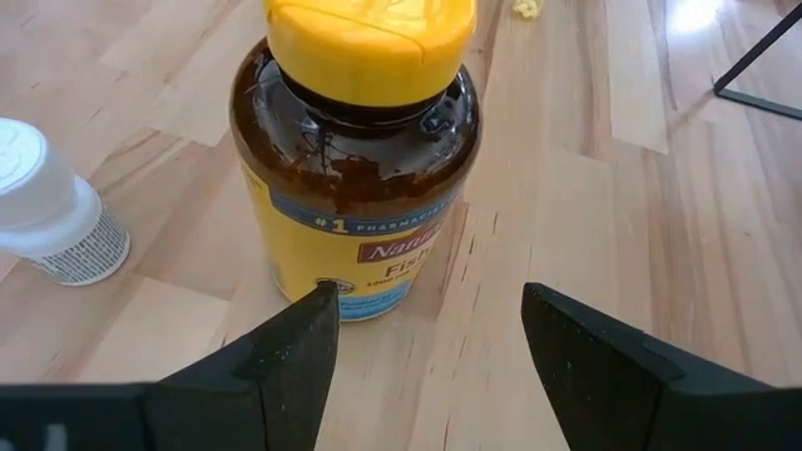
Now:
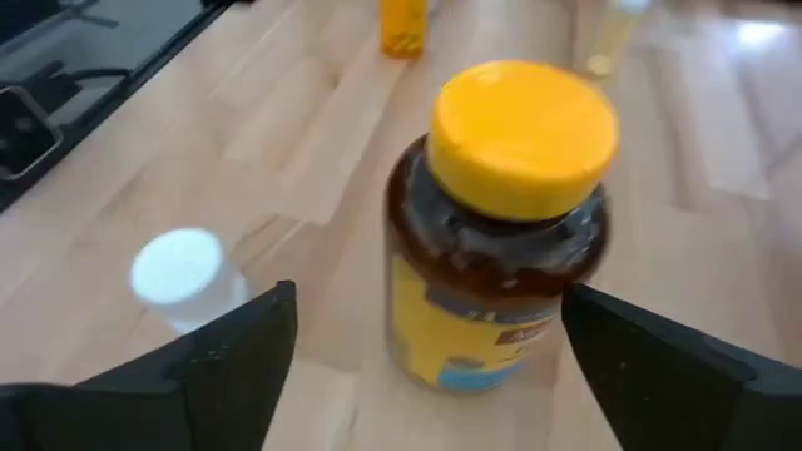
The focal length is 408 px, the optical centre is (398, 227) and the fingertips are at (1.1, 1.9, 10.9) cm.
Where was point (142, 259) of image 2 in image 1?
out of view
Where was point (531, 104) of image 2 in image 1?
out of view
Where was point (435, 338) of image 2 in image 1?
[298, 257]
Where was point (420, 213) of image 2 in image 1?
[269, 110]
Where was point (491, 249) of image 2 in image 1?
[341, 146]
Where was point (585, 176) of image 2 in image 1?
[426, 54]
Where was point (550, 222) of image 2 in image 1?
[407, 117]
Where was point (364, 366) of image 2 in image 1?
[238, 293]
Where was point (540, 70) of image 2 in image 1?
out of view
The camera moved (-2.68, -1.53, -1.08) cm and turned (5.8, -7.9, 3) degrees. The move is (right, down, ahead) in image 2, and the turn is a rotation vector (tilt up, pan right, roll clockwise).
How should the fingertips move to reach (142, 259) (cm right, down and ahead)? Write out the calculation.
Same point in image 1: out of view, so can't triangulate
Depth by eye ≈ 15.3 cm
Right of the camera = (x - centre x) · depth / focal length = (142 - 398) · 15.3 / 408 = -9.6 cm
Down from the camera = (y - centre y) · depth / focal length = (259 - 227) · 15.3 / 408 = 1.2 cm
Offset = (right, down, depth) - fingertips = (-9.6, 1.2, 15.3) - (1.1, 1.9, 10.9) = (-10.7, -0.7, 4.4) cm
Between the fingers? no
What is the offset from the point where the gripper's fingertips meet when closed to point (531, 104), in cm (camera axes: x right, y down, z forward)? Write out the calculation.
Same point in image 1: out of view, so can't triangulate
Depth by eye ≈ 10.3 cm
Right of the camera = (x - centre x) · depth / focal length = (531 - 398) · 10.3 / 408 = 3.4 cm
Down from the camera = (y - centre y) · depth / focal length = (104 - 227) · 10.3 / 408 = -3.1 cm
Offset = (right, down, depth) - fingertips = (3.4, -3.1, 10.3) - (1.1, 1.9, 10.9) = (2.3, -5.0, -0.6) cm
Between the fingers? no
